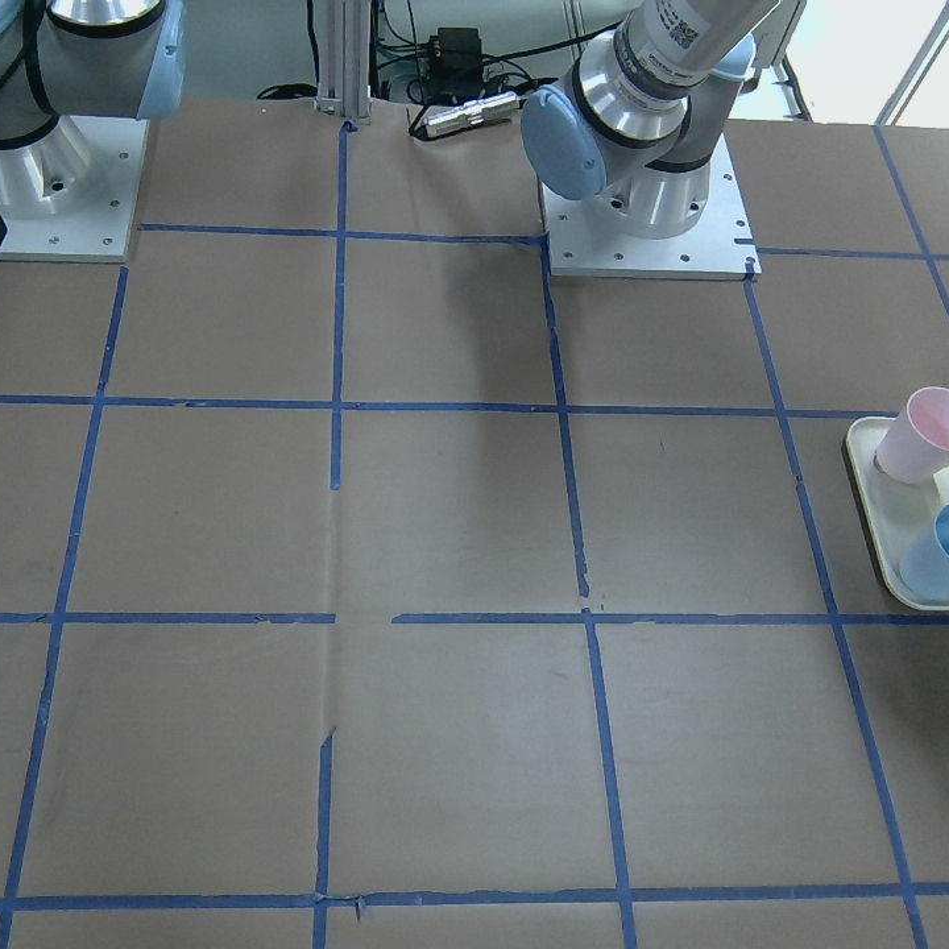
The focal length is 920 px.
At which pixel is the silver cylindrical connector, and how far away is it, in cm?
(481, 108), 118.1 cm
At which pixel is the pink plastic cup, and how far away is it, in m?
(935, 425), 0.937 m
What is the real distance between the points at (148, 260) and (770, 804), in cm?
84.7
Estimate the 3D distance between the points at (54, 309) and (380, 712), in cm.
57.8
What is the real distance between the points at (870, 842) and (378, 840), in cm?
41.2
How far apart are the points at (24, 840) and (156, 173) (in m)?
0.773
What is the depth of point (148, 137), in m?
1.152
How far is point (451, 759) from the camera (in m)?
0.797
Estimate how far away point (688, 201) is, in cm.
107.8
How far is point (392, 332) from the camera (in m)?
1.024
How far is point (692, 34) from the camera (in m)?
0.755
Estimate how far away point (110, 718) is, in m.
0.798
